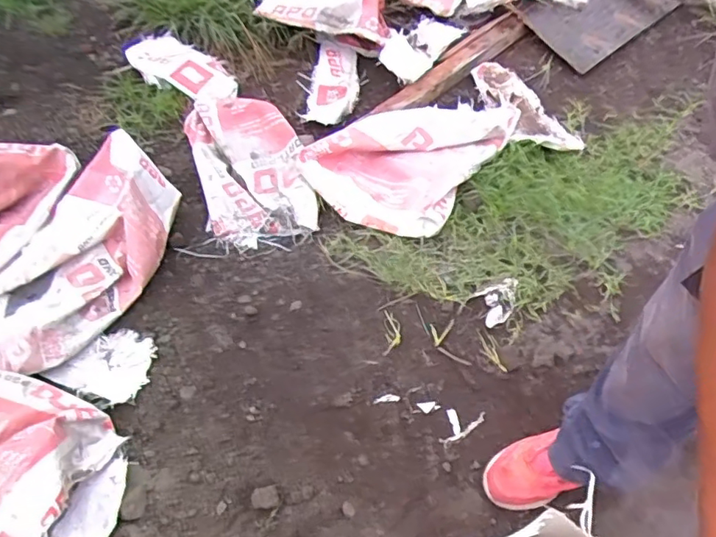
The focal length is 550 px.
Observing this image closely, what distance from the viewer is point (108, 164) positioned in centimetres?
109.6

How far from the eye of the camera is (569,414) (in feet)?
2.855

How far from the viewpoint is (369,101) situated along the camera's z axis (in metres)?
1.356

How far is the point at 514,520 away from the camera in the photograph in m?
0.881

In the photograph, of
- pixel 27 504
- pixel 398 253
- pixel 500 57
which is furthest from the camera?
pixel 500 57

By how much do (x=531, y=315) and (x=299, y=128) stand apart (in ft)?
2.284

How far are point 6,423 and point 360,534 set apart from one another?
59.0cm

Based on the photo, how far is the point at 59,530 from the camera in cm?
84.3

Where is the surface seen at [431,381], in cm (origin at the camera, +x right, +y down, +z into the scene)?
(13.7, 21.0, 101.4)

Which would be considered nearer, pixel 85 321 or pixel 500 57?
pixel 85 321

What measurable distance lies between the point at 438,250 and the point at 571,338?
0.319 m

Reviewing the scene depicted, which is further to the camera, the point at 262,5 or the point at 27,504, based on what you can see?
the point at 262,5

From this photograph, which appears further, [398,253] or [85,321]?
[398,253]

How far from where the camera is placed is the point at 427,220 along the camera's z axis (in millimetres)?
1169

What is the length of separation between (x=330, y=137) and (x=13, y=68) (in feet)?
2.698

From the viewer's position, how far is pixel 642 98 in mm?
1357

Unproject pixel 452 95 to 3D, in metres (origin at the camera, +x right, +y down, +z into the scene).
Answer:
(0.238, -0.433, 1.368)

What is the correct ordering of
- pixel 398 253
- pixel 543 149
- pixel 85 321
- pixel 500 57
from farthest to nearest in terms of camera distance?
pixel 500 57
pixel 543 149
pixel 398 253
pixel 85 321

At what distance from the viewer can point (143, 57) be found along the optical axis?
135.2cm

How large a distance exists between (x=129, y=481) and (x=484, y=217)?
2.825ft

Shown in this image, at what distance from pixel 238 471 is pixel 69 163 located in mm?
747

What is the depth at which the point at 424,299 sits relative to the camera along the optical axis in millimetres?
1098

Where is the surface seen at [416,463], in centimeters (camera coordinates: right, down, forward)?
(10.0, 33.6, 94.1)
